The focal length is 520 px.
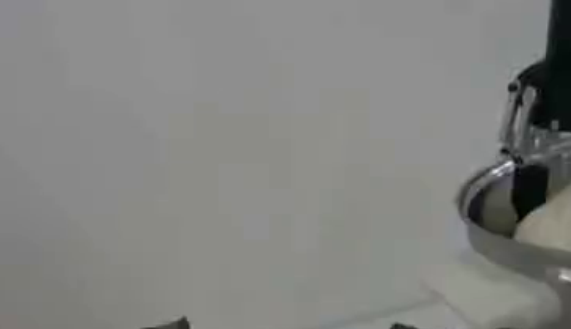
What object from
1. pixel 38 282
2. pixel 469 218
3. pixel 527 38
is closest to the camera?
pixel 469 218

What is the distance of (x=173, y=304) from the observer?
68.3cm

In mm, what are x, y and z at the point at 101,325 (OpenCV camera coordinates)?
(-253, 220, 687)

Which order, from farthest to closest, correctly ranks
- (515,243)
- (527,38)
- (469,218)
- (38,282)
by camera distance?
(38,282) → (527,38) → (469,218) → (515,243)

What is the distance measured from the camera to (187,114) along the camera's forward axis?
0.627 m

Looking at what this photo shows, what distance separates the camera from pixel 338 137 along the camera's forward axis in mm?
635

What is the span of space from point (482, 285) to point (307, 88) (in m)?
0.373

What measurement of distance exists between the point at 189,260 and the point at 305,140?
8.56 inches

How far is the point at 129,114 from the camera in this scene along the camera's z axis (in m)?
0.625

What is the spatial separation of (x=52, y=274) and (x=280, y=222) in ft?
1.025

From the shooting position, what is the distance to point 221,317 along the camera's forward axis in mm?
689

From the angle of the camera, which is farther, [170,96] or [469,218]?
[170,96]

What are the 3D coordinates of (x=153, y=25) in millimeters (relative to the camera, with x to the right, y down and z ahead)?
(-153, -158, 604)

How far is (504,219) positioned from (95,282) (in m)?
0.513

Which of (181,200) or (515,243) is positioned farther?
(181,200)

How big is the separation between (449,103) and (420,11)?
11.0cm

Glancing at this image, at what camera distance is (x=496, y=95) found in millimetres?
624

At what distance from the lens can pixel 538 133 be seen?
334 millimetres

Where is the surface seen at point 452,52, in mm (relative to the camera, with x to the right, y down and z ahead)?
(191, -127, 613)

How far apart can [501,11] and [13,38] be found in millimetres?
560

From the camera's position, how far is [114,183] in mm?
643

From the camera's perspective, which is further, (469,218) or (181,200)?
(181,200)

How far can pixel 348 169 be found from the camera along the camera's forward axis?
0.644 m
